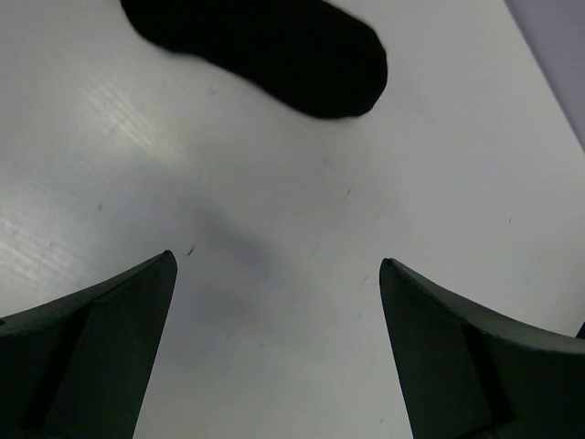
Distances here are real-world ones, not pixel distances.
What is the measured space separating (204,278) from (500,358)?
0.243m

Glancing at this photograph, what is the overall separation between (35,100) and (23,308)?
5.37 inches

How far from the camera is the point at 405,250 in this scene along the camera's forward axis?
1.170ft

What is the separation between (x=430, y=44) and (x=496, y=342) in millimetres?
341

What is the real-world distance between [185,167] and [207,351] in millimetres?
149

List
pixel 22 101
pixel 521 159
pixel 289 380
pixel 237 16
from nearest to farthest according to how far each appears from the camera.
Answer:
1. pixel 22 101
2. pixel 237 16
3. pixel 289 380
4. pixel 521 159

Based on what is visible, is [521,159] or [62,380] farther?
[521,159]

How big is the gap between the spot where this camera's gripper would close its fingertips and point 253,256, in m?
0.148

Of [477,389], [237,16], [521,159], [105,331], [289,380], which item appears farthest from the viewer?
[521,159]

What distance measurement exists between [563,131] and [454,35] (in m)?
0.203

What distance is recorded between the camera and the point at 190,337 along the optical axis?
284 millimetres

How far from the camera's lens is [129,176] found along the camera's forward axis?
0.250 metres

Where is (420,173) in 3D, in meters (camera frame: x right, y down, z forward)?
(0.127, -0.048, 0.350)

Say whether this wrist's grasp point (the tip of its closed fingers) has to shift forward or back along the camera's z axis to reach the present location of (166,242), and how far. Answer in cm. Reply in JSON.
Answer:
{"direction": "forward", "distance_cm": 11.7}

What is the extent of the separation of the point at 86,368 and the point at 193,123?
8.14 inches

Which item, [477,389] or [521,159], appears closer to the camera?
[477,389]

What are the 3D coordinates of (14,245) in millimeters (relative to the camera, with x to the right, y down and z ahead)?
(-180, 15, 229)

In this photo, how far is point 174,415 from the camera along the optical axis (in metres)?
0.288

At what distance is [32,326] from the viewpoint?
7.4 centimetres

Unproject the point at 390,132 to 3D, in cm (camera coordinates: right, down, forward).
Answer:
(9.2, -8.3, 33.0)

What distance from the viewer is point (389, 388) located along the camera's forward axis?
37.7cm

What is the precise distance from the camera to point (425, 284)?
111 millimetres

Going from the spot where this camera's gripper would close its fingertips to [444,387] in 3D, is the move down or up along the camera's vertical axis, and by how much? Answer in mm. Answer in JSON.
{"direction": "down", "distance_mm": 23}

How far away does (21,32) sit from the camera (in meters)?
0.216

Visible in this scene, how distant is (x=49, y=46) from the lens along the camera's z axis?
22.2 centimetres

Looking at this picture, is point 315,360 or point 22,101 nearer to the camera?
point 22,101

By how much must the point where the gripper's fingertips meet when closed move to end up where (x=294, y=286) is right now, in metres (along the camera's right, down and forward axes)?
(0.009, 0.039, 0.165)
